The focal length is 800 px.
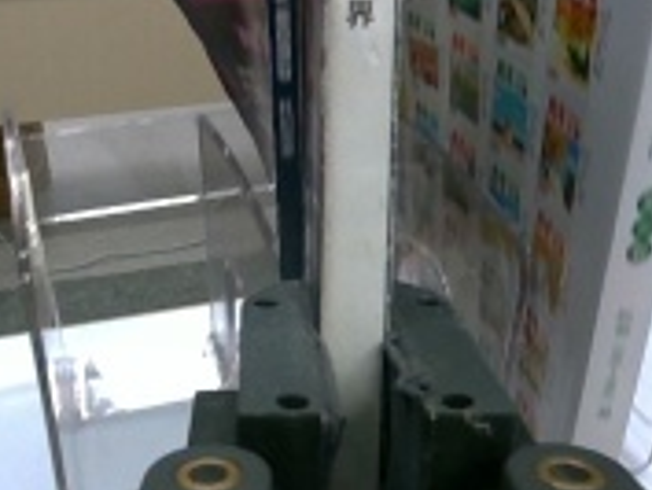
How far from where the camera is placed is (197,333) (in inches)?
16.53

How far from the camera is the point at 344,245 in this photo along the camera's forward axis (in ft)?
0.301

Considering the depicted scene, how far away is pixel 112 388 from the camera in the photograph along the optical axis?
0.378m

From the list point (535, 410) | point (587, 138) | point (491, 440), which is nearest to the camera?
point (491, 440)

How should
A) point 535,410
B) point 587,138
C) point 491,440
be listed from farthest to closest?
point 535,410, point 587,138, point 491,440

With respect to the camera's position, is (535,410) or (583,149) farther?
(535,410)

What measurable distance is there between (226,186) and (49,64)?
1.242 metres

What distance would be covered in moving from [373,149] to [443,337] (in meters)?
0.024

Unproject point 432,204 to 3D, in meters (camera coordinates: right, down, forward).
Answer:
(0.043, -0.016, 0.335)

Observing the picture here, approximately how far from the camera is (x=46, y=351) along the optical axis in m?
0.227

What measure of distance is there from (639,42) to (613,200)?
0.130 feet

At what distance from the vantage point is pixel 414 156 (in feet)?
1.135

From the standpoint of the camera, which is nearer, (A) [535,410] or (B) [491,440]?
(B) [491,440]

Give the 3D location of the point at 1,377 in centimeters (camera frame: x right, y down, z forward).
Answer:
(-16.2, 6.6, 38.6)

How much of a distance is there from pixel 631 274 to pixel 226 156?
0.176 meters

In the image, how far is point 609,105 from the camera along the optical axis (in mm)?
202

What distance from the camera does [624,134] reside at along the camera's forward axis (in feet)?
0.649

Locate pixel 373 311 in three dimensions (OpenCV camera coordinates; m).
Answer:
(0.005, 0.008, 0.093)

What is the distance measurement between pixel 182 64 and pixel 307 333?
4.961 feet

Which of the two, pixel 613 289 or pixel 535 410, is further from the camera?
pixel 535 410

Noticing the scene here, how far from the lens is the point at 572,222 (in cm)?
22.9

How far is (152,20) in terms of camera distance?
147.3 cm

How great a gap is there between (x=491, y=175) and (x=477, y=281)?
0.046 metres
